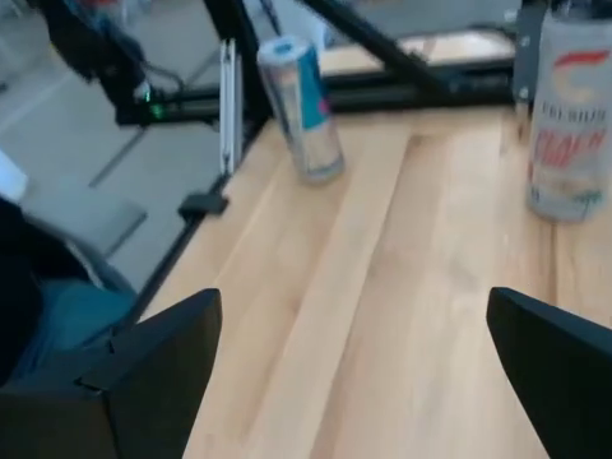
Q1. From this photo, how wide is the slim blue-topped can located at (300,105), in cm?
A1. 4.8 centimetres

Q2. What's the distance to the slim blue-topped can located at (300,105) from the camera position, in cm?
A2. 36.8 centimetres

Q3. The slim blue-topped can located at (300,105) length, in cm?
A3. 14.0 centimetres

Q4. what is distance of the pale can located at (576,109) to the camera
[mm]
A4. 250 millimetres

